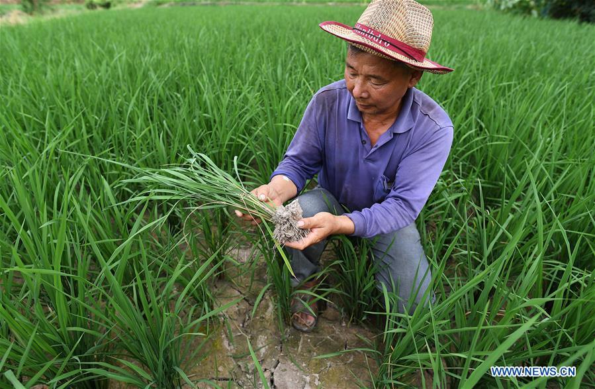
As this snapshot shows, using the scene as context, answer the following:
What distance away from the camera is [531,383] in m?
0.68

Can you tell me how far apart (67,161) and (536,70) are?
10.8 feet

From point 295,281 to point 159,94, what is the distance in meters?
1.49

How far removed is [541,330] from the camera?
88cm

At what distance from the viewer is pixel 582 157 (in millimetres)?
1552

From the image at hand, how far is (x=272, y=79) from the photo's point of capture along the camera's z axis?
2.21 m

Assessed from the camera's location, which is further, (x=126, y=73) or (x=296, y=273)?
(x=126, y=73)

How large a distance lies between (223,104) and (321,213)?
3.13ft

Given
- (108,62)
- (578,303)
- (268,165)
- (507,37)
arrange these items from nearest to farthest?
(578,303) < (268,165) < (108,62) < (507,37)

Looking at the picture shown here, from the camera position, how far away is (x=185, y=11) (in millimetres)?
7148

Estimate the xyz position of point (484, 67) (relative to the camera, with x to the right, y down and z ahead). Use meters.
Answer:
(1.48, -1.00, 2.68)

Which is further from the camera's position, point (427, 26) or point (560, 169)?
point (560, 169)

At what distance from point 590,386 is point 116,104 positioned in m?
2.23

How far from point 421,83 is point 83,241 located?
2.08 metres

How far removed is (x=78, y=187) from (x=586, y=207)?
2.06 m

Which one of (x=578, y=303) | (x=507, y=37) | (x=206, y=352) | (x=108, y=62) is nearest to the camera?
(x=578, y=303)

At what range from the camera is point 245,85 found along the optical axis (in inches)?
82.3

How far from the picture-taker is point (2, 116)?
4.73ft

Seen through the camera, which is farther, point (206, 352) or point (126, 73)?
point (126, 73)

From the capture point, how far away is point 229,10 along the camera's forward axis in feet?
23.4

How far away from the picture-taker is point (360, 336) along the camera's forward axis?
1085 mm

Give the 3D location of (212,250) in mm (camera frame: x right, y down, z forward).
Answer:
(-340, 223, 1362)

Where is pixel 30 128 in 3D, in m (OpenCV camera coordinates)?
(-1.29, -0.32, 1.63)
